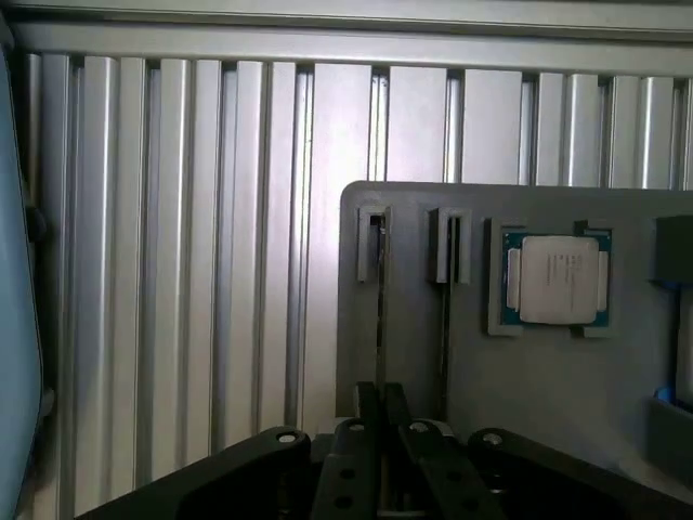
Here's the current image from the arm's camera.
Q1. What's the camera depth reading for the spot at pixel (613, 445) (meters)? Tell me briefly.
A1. Its depth is about 0.216m.

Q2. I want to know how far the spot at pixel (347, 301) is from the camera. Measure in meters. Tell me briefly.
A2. Maybe 0.214m.

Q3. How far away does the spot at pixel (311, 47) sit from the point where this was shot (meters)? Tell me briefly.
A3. The spot at pixel (311, 47) sits about 0.223m away.

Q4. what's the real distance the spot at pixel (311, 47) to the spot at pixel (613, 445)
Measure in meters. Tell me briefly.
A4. I get 0.259m.

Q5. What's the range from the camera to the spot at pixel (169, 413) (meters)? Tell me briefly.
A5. Approximately 0.224m.

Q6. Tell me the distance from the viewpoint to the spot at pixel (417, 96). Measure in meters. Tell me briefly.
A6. Approximately 0.224m.

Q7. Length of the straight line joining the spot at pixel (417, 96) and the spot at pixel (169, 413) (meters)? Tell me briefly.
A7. approx 0.212m

